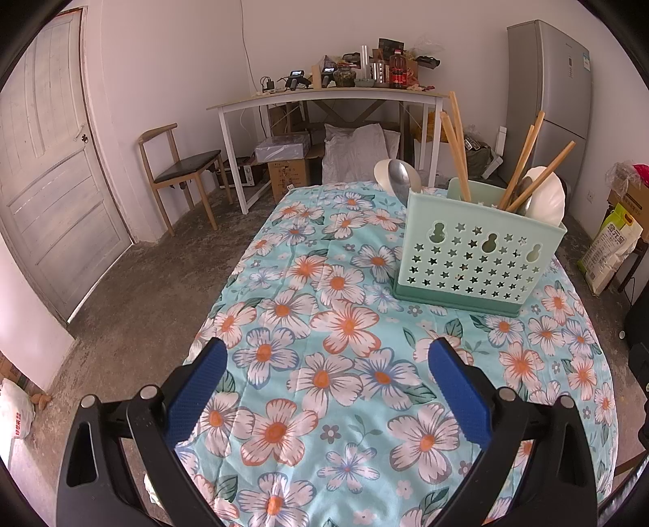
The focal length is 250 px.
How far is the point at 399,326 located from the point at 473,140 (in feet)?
7.046

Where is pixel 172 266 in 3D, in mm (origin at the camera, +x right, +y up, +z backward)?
(-816, 34, -1164)

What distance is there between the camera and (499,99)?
54.08 inches

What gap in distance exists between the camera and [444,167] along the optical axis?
1.599 meters

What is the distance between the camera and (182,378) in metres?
0.070

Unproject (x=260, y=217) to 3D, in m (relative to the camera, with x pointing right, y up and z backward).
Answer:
(-0.390, 0.340, -1.452)

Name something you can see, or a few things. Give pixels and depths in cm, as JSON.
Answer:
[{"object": "holder", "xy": [478, 255], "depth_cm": 22.1}]

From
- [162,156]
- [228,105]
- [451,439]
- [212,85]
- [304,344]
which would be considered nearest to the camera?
[451,439]

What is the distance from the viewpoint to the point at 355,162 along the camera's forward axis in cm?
148.7

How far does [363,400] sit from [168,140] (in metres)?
1.799

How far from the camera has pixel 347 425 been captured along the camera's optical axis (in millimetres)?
185

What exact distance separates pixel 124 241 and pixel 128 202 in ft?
0.978

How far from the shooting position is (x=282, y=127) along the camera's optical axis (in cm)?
165.6

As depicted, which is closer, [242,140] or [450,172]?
[450,172]

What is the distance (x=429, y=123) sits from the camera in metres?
1.570

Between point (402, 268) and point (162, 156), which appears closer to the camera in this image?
point (402, 268)

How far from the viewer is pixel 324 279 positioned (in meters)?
0.297

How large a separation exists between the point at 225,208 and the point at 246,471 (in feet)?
5.503
